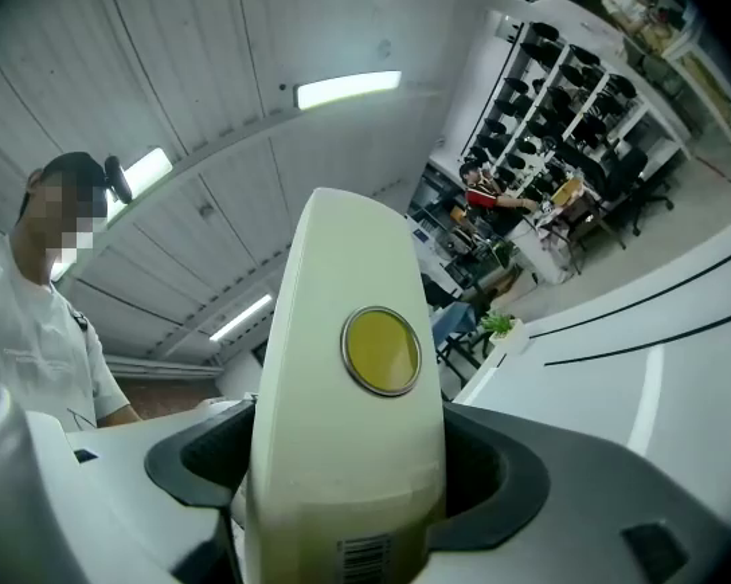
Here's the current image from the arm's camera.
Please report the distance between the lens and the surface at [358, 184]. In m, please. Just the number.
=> 3.110
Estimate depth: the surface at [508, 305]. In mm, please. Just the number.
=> 2548
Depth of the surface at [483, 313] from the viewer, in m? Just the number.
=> 1.994
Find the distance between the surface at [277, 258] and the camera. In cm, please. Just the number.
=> 302.0
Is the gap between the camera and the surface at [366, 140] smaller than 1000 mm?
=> Nope
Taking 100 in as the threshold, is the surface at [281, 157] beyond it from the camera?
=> Nope
